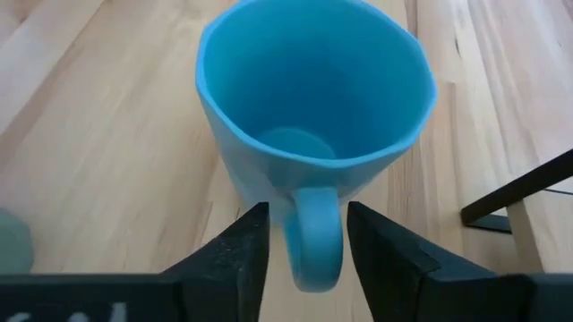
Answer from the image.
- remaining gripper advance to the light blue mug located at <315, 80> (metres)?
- about 0.062 metres
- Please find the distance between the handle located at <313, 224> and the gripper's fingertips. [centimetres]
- about 2.3 centimetres
